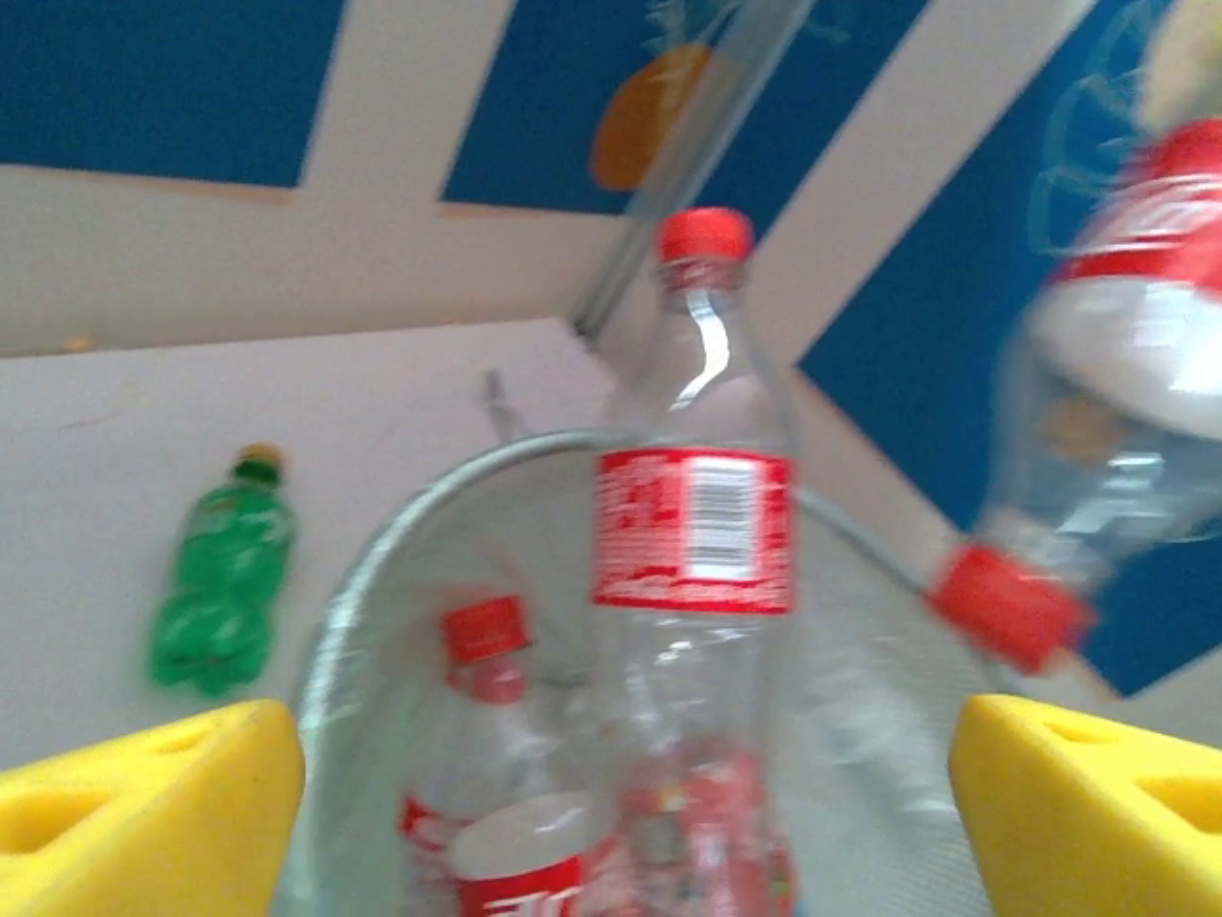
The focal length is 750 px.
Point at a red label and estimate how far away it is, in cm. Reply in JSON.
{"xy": [694, 524], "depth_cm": 20.9}
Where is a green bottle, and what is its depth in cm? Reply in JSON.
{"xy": [214, 625], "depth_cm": 38.0}
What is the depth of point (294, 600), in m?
0.470
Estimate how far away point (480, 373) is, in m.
0.727
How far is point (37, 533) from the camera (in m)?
0.422
